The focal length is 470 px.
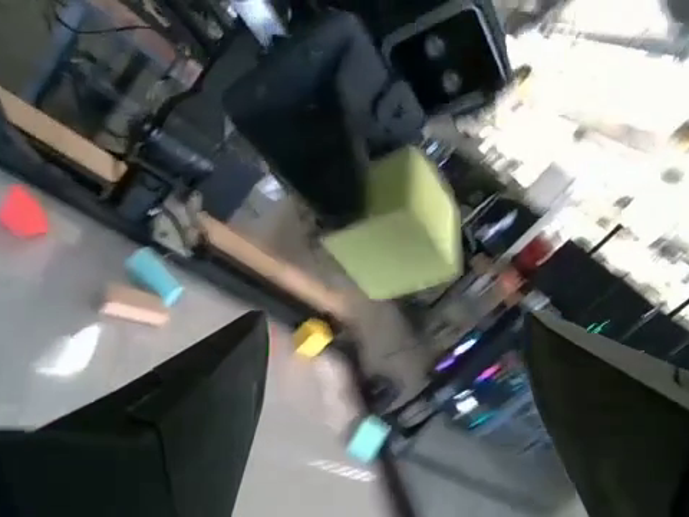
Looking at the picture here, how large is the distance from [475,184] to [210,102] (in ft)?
11.910

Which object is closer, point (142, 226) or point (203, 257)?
point (142, 226)

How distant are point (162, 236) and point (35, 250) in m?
0.147

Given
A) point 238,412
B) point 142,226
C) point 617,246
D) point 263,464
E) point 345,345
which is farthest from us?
point 617,246

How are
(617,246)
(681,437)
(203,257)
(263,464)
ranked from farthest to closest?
1. (617,246)
2. (203,257)
3. (263,464)
4. (681,437)

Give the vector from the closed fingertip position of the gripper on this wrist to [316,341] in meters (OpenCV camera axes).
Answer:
(-0.048, 0.092, 0.517)

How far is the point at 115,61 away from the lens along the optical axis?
8.008ft

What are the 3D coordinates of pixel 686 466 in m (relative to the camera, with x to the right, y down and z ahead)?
(0.045, 0.028, 0.061)

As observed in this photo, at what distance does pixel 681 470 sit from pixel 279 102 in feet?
0.515

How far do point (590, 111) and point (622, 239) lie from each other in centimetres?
106.3

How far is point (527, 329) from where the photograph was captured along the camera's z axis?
4.08 inches

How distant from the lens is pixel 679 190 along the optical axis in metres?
3.370

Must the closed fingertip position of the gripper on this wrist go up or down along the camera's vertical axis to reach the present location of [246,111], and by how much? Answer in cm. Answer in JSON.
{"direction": "up", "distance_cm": 7.3}

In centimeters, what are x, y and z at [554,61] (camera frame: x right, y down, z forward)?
(164.6, -154.5, 362.1)

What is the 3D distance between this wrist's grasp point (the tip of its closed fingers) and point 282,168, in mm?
78

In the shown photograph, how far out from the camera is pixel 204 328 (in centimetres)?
51.0

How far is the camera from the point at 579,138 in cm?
368.8

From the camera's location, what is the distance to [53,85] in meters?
1.615

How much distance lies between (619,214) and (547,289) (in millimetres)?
889

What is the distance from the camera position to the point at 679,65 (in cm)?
301.6

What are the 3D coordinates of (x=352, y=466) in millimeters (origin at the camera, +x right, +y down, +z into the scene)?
(9, 226, 507)

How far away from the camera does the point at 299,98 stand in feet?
0.571

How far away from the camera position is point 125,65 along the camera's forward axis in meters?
2.472

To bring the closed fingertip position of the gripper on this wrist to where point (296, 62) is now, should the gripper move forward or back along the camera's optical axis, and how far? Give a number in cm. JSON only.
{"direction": "forward", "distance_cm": 5.8}

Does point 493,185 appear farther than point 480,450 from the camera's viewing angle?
Yes

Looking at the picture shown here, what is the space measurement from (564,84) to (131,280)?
4.006 metres

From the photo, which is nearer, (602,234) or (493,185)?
(602,234)
